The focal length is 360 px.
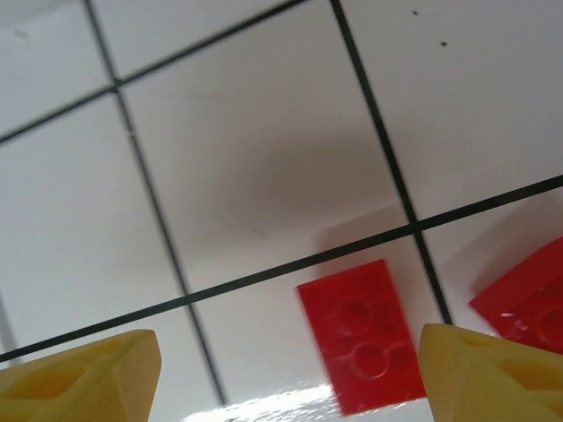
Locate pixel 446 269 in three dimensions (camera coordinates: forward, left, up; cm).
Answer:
(13.4, -6.3, -2.2)

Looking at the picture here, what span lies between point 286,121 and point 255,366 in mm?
103

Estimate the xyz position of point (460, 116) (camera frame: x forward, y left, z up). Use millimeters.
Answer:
(132, -66, 35)

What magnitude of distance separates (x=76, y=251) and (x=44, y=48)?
9.5cm

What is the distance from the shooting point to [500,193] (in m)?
0.130

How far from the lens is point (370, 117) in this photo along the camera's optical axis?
0.451 feet

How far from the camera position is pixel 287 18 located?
0.466ft

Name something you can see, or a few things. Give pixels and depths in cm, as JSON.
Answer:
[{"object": "red lego", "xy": [360, 335], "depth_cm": 12.0}]

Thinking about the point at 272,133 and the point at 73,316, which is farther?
the point at 73,316

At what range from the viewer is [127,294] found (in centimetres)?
15.9

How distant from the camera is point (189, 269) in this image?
0.153 meters

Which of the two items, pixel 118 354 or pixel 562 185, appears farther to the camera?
pixel 562 185

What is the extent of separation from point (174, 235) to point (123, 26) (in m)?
0.095

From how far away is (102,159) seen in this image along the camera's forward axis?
0.523ft

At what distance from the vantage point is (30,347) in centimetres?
17.0

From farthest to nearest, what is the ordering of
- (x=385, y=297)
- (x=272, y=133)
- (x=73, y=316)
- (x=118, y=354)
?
1. (x=73, y=316)
2. (x=272, y=133)
3. (x=385, y=297)
4. (x=118, y=354)

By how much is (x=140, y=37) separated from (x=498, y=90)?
0.481 feet

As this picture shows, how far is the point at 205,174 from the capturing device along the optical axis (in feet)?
0.494
